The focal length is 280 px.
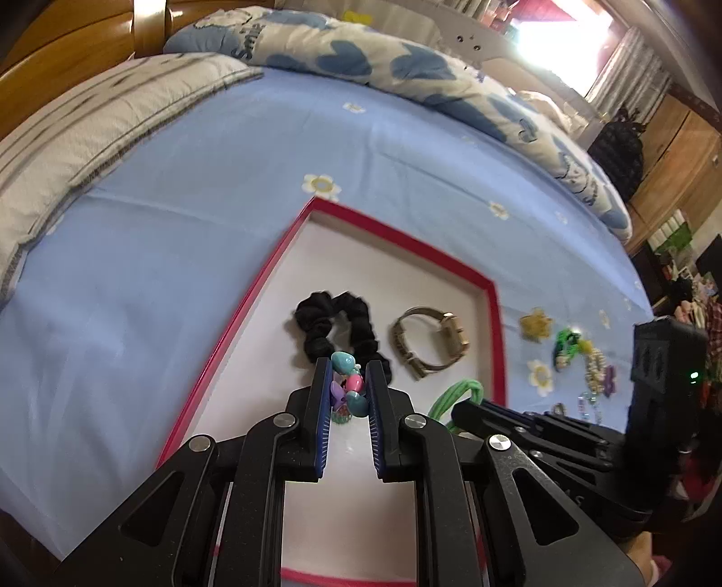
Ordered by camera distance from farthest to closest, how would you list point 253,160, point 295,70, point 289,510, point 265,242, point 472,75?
point 472,75 → point 295,70 → point 253,160 → point 265,242 → point 289,510

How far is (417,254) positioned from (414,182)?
0.530 feet

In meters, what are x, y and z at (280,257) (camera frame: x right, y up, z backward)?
(-0.058, 0.034, -0.231)

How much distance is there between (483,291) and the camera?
11.08 inches

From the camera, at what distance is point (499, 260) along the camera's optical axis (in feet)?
1.120

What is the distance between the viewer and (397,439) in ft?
0.240

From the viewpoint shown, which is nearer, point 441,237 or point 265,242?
point 265,242

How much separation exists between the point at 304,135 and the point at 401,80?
18.35 inches

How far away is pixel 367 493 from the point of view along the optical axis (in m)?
0.147

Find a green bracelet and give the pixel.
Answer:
(566, 346)

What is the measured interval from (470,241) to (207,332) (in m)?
0.324

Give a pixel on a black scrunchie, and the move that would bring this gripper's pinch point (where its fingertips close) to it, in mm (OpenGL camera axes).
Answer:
(336, 328), offset (-9, 12, -78)

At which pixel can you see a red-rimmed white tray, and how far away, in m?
[397, 235], 0.268 m

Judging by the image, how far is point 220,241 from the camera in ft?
0.733

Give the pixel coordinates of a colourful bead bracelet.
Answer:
(346,389)

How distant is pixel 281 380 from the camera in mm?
175

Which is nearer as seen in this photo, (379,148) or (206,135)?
(206,135)

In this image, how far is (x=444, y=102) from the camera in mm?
615

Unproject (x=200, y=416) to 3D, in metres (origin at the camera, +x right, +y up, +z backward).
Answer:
(-0.091, -0.074, -0.143)

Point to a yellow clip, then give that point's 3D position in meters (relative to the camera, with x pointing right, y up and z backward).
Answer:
(535,325), at (0.221, -0.034, -0.275)

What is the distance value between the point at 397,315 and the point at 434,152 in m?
0.393

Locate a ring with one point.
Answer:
(560, 409)

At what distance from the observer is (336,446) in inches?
6.31
